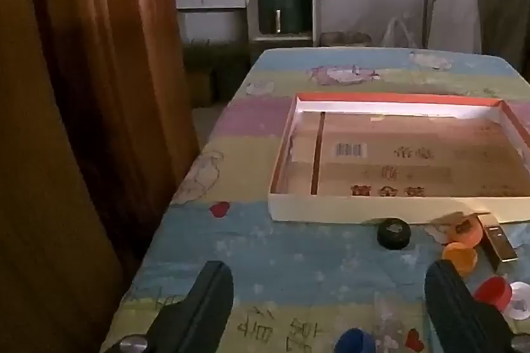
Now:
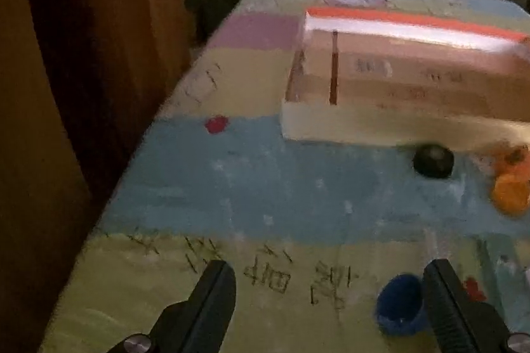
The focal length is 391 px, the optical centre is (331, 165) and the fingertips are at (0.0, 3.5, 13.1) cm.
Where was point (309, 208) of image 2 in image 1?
[289, 277]
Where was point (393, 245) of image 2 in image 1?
[352, 307]
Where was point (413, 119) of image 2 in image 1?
[378, 200]
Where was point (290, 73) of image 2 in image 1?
[277, 163]
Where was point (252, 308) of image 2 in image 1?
out of view
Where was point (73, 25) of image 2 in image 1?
[94, 129]
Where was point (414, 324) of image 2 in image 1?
out of view
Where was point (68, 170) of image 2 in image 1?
[102, 249]
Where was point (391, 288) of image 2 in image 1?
[346, 338]
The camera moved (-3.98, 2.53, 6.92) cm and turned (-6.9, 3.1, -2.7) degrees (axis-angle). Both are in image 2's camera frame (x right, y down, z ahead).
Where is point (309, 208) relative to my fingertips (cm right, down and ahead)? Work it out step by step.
Same point in image 1: (289, 277)
Lens distortion: small
Corrected for the turn = (289, 277) rotated by (6.9, -3.1, 2.7) degrees = (265, 226)
Shift in x = 265 - 309 = -44 px
Pixels from centre = 265 - 331 = -66 px
Depth = (focal length × move right - pixels from centre × move ahead) / shift = (391 × (-3.98) - (-66) × 6.92) / (-44) = (-1556.18 - (-456.72)) / (-44) = -1099.46 / (-44) = 25.0 cm
Right of the camera = (x - centre x) × depth / focal length = (309 - 331) × 25.0 / 391 = -1.4 cm
Down from the camera = (y - centre y) × depth / focal length = (208 - 165) × 25.0 / 391 = 2.7 cm
From the fingertips = (right, down, depth) - fingertips = (-1.4, 2.7, 25.0) - (0.0, 3.5, 13.1) = (-1.4, -0.8, 11.9) cm
Between the fingers? no
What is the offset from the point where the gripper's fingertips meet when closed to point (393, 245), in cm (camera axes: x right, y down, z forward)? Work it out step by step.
Same point in image 1: (352, 307)
Lens distortion: small
Corrected for the turn = (352, 307) rotated by (6.9, -3.1, 2.7) degrees = (325, 256)
Shift in x = 325 - 393 = -68 px
Pixels from centre = 325 - 331 = -6 px
Depth = (focal length × move right - pixels from centre × move ahead) / shift = (391 × (-3.98) - (-6) × 6.92) / (-68) = (-1556.18 - (-41.52)) / (-68) = -1514.66 / (-68) = 22.3 cm
Right of the camera = (x - centre x) × depth / focal length = (393 - 331) × 22.3 / 391 = 3.5 cm
Down from the camera = (y - centre y) × depth / focal length = (245 - 165) × 22.3 / 391 = 4.6 cm
From the fingertips = (right, down, depth) - fingertips = (3.5, 4.6, 22.3) - (0.0, 3.5, 13.1) = (3.5, 1.1, 9.2) cm
Between the fingers? no
